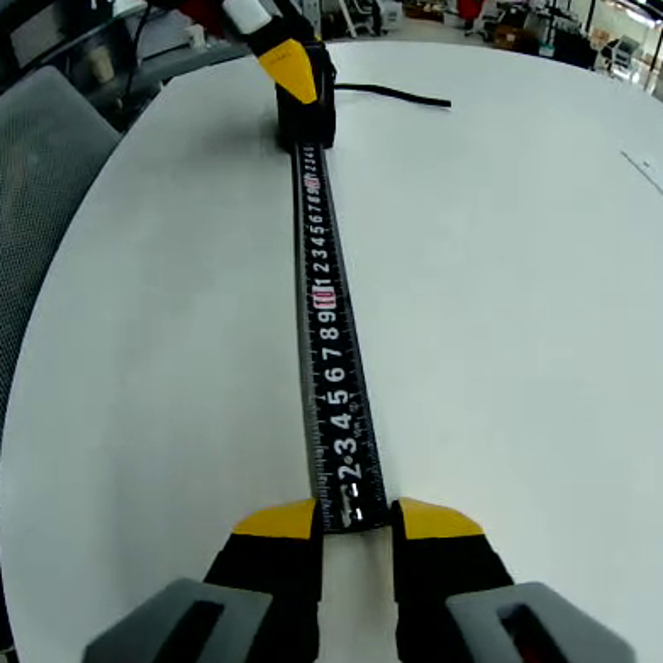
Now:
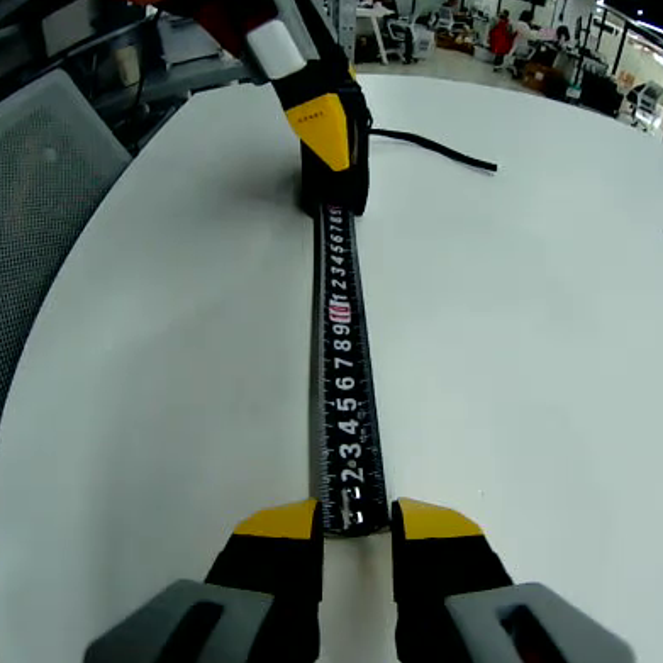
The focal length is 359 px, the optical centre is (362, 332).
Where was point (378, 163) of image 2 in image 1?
[348, 113]
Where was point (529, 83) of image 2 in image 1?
[501, 45]
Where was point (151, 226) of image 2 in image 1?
[147, 184]
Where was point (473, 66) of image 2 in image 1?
[444, 33]
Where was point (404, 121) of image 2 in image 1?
[371, 77]
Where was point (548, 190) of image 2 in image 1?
[509, 123]
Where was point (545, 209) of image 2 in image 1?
[506, 137]
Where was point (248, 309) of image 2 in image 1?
[241, 230]
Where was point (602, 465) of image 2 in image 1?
[580, 335]
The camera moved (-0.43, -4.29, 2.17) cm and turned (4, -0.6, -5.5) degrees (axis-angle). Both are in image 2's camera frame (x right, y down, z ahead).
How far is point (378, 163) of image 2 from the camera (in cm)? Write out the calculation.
In image 1: (348, 113)
Lens distortion: too large to triangulate
Depth by eye ≈ 29.4 cm
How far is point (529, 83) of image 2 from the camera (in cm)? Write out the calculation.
In image 1: (501, 45)
Lens distortion: too large to triangulate
Depth by eye ≈ 341.5 cm
